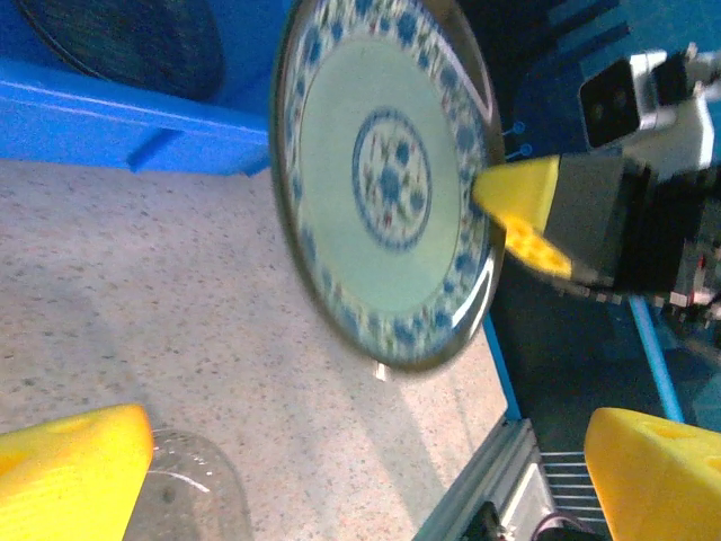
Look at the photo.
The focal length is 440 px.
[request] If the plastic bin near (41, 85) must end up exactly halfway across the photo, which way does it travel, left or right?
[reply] Right.
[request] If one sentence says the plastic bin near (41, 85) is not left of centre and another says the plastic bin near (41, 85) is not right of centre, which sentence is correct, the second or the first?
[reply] The second.
